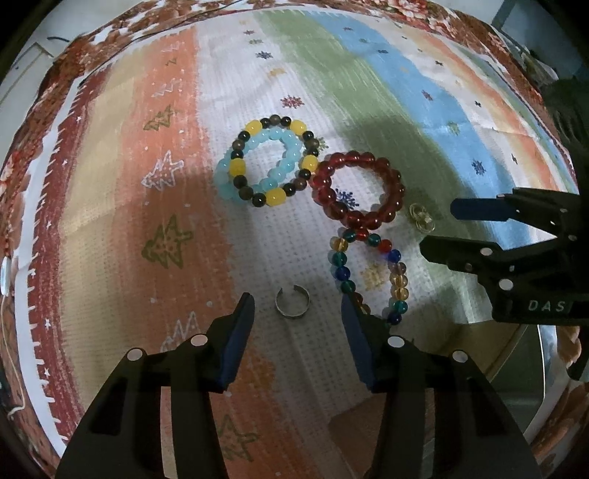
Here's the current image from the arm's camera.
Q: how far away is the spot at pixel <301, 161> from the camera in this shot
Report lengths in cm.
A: 16.9 cm
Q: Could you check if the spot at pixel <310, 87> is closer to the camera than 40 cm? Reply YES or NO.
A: YES
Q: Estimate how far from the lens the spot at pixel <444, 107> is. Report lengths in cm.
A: 21.8 cm
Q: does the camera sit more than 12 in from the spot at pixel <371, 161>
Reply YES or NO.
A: NO
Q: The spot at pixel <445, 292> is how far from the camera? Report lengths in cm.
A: 14.9 cm
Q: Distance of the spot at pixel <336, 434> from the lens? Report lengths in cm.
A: 10.9 cm
